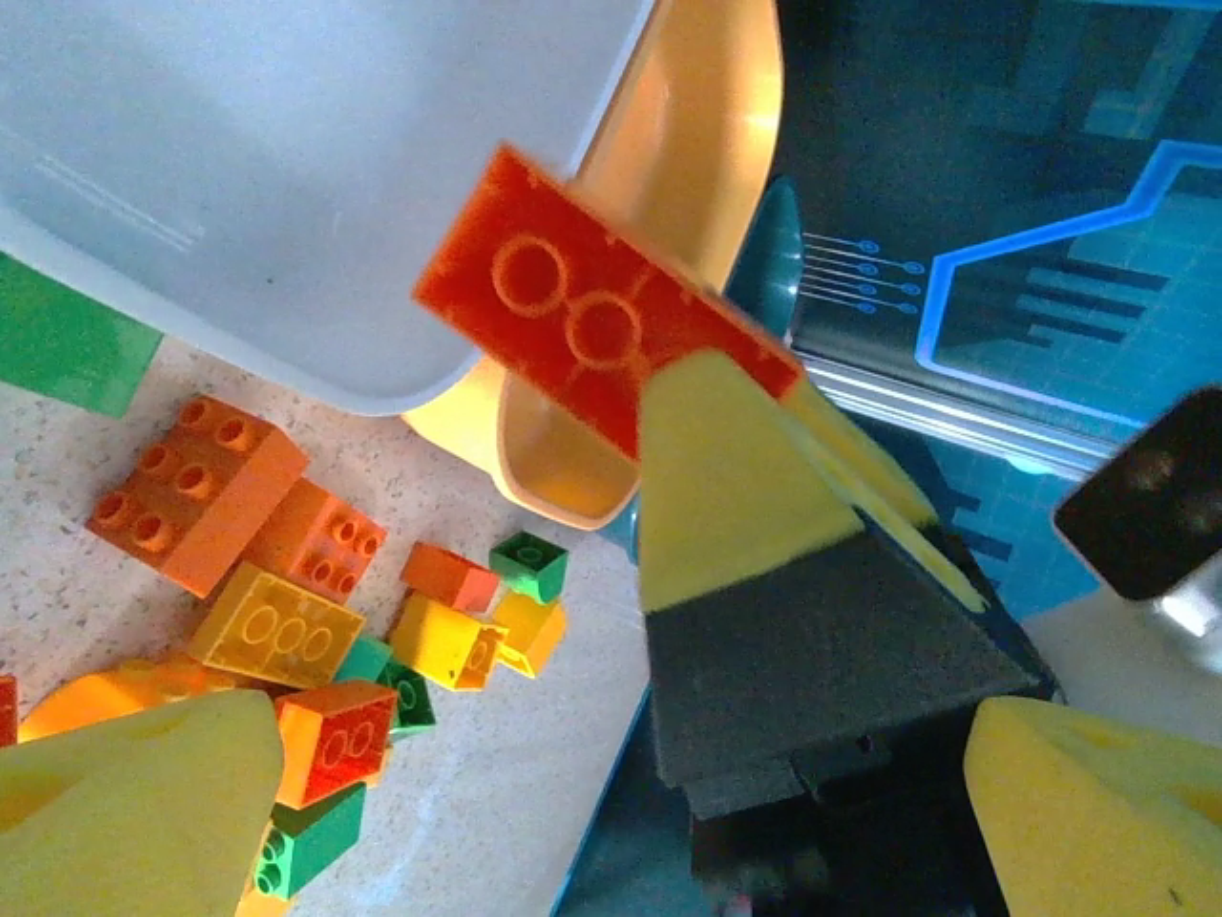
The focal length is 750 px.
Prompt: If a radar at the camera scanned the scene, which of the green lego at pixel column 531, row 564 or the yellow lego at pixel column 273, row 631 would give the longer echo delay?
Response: the green lego

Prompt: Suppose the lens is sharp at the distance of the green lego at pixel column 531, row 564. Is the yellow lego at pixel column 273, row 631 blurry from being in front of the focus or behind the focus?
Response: in front of the focus

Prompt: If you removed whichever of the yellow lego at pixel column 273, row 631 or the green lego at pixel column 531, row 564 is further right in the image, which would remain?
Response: the yellow lego

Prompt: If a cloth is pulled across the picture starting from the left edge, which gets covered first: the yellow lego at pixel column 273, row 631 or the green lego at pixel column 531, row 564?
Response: the yellow lego

